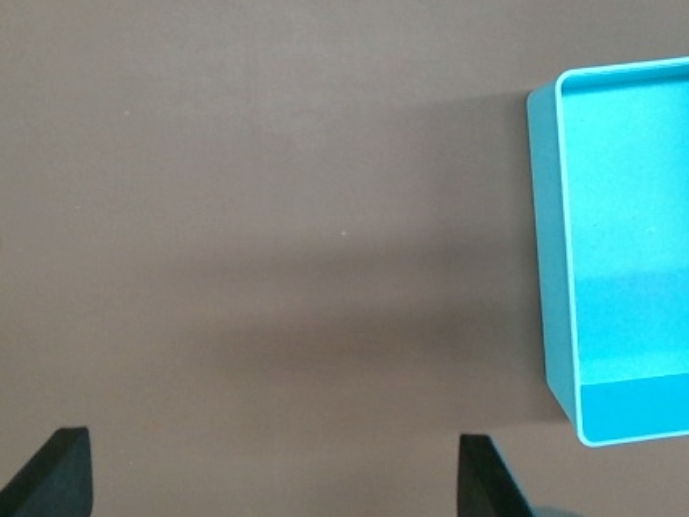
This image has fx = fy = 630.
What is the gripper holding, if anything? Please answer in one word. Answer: Nothing
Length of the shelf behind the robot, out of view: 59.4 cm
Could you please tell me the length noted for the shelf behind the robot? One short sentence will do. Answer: The shelf is noted as 59.4 cm long.
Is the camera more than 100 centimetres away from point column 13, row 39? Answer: no
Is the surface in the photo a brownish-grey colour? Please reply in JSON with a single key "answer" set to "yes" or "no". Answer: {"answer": "yes"}
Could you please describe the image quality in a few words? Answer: Slightly soft and grainy
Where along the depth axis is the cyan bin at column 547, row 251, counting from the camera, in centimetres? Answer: 58.9
